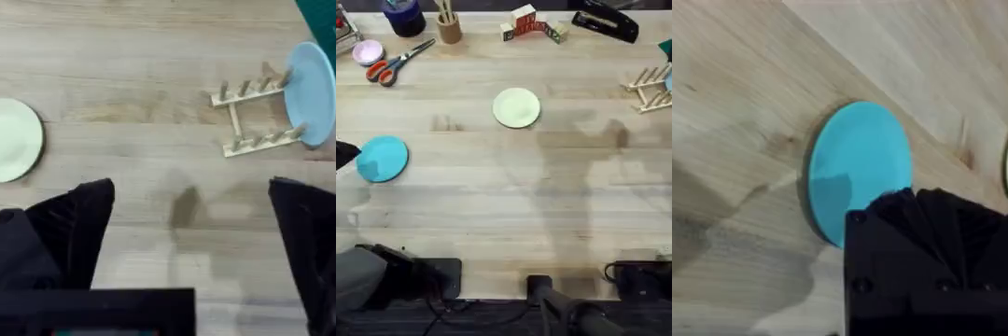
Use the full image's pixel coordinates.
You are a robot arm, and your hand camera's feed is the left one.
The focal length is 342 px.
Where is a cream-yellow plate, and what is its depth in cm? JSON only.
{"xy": [2, 140], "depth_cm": 45.7}
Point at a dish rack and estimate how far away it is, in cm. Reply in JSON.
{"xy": [261, 118], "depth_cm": 44.8}
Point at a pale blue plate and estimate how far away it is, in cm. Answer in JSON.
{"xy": [313, 93], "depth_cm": 37.4}
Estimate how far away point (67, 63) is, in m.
0.473
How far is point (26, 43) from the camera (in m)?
0.481
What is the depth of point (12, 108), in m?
0.460
